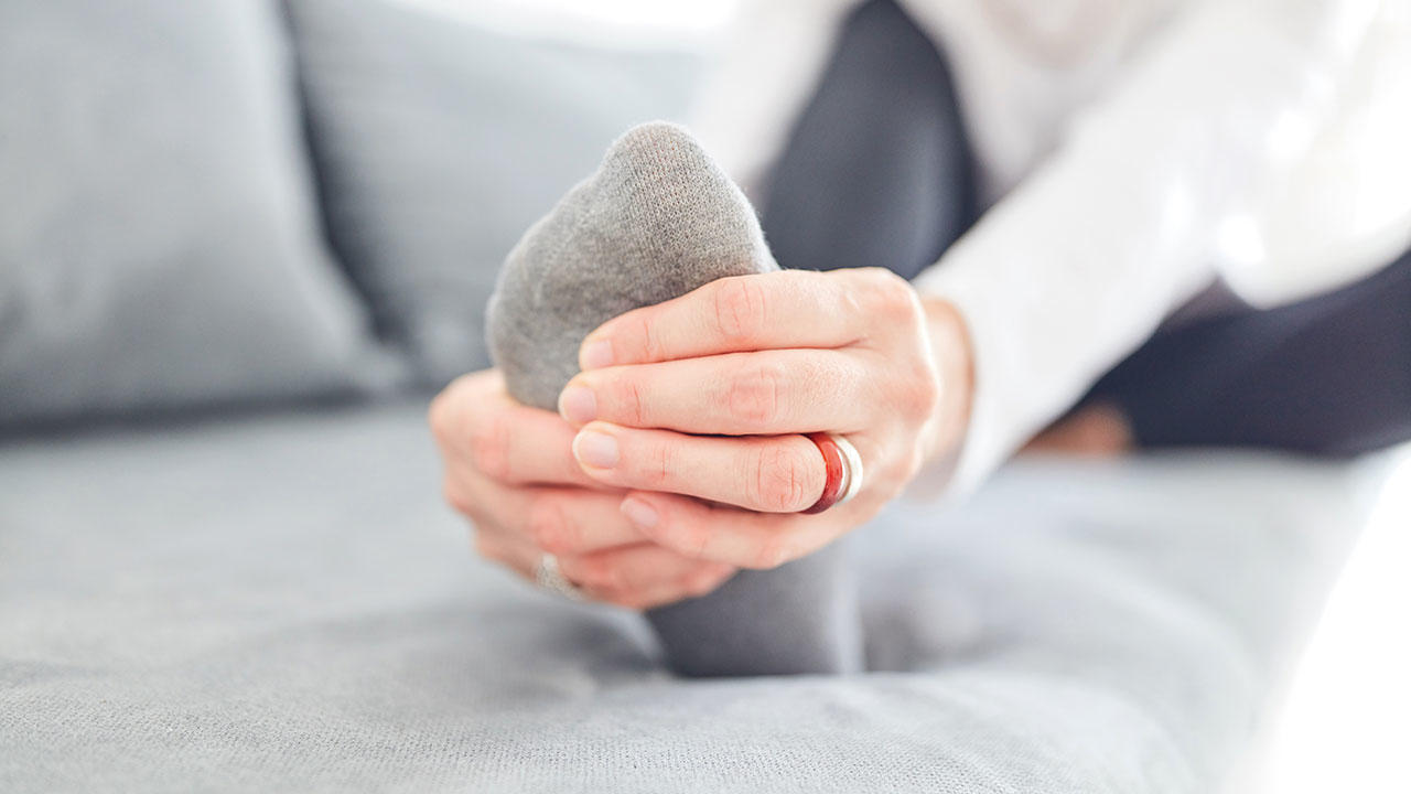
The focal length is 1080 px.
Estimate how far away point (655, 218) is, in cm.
28.5
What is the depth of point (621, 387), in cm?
30.0
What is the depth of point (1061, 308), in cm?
43.2
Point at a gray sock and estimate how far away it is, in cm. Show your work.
Pixel: (635, 267)
Endpoints: (593, 179), (779, 669)
Span in pixels = √((779 - 593)² + (669 - 179)²) = 524 px
Physical span ≈ 15.0 cm
Depth = focal length · physical span / span in pixels = 1080 · 15.0 / 524 = 30.9 cm
